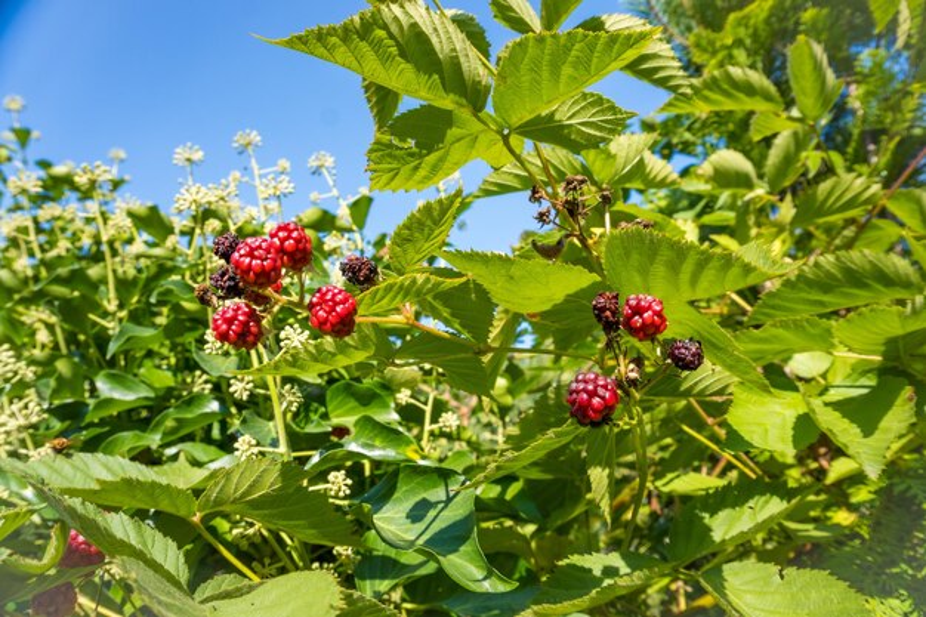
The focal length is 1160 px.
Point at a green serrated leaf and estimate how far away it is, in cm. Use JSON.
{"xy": [839, 286], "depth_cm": 46.8}
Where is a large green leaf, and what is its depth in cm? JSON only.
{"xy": [673, 267], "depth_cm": 41.4}
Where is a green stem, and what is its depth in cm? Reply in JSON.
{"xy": [639, 469], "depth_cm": 44.6}
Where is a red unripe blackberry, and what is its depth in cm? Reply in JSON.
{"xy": [592, 398], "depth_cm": 40.8}
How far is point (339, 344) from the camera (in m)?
0.421
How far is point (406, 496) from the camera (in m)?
0.469
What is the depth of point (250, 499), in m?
0.423
